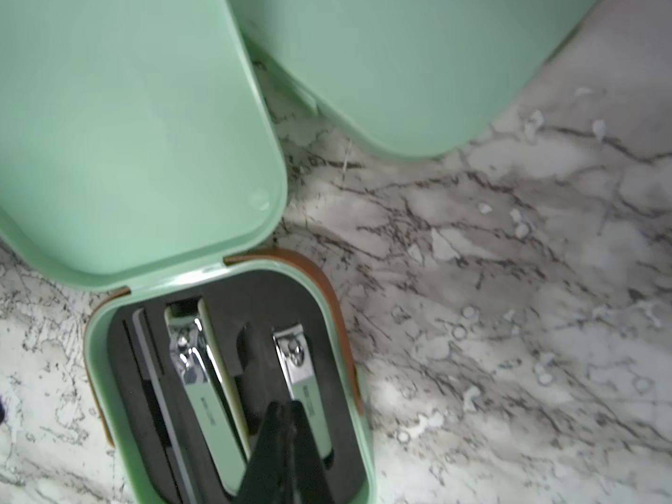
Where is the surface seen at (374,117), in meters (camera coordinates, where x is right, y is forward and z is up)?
(0.010, 0.092, 0.036)

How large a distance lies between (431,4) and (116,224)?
4.44 inches

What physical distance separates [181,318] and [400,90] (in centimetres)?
10.6

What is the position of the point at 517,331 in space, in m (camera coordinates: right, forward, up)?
(0.065, 0.130, -0.027)

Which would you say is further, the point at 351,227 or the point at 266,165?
the point at 351,227

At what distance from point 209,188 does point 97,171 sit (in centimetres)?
3.5

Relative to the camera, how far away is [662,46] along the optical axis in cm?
11.3

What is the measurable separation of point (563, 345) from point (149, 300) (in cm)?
15.7

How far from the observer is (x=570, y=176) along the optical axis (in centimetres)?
12.0

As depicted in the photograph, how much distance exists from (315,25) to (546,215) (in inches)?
3.82

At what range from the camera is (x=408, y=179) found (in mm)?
122

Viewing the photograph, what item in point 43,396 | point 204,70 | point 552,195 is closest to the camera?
point 204,70

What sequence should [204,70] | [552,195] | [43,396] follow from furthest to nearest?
[43,396] > [552,195] > [204,70]

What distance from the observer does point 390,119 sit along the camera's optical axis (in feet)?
0.303

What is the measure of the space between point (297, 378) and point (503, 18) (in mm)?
122

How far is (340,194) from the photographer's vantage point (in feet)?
0.405

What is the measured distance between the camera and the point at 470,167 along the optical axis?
12.0cm

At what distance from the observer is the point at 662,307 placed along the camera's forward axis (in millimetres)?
126

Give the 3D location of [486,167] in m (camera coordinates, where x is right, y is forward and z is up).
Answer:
(0.051, 0.120, 0.028)

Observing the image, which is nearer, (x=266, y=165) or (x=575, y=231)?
(x=266, y=165)

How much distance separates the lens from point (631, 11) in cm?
11.2

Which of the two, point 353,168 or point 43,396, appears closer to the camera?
point 353,168

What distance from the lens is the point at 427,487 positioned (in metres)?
0.142
